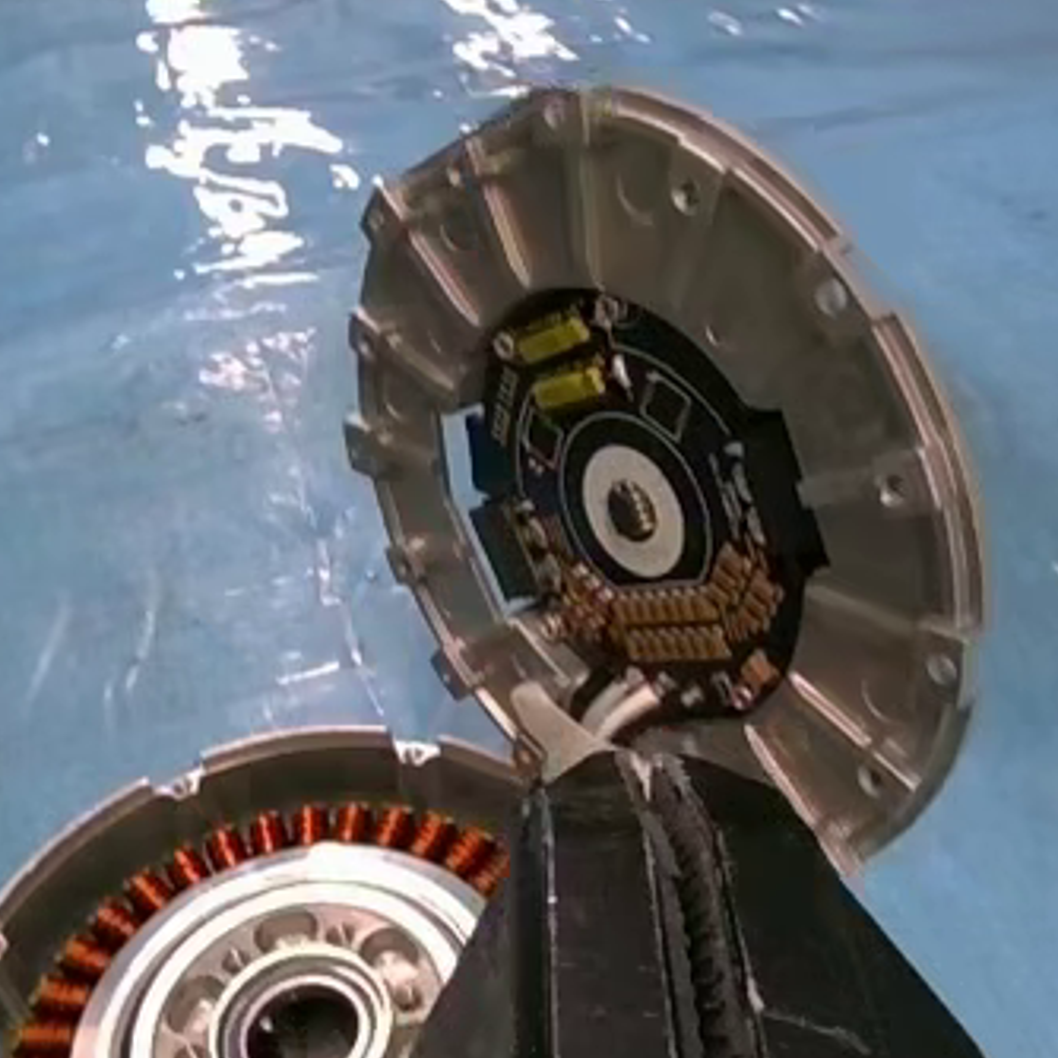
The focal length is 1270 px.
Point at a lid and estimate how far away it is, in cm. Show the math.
Location: (660, 454)
Endpoints: (487, 125), (855, 862)
Apparent size = √((855 - 487)² + (862 - 125)²) = 824 px
Real size ≈ 8.5 cm
Distance = focal length × real size / apparent size = 1270 × 8.5 / 824 = 13.1 cm
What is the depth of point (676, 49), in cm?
49.2
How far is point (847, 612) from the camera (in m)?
0.121
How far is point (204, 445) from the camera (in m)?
0.308
